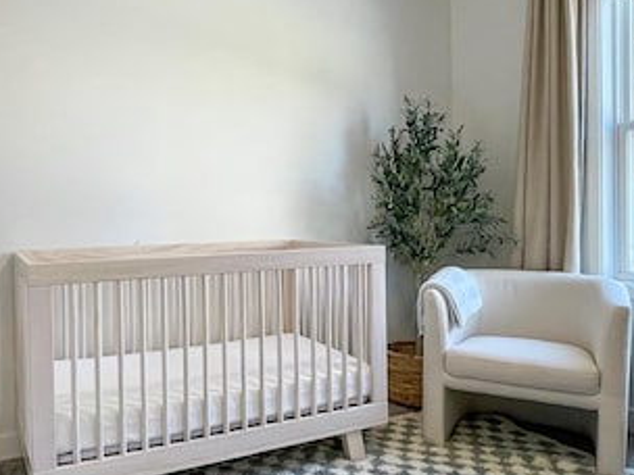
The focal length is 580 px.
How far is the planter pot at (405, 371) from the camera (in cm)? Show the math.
Edges: (405, 340), (405, 408)
Real size ≈ 33.0 cm
Size in pixels = 408 − 340 = 68 px
Distance from the camera = focal length × real size ÷ size in pixels = 580 × 33.0 ÷ 68 = 281.5 cm
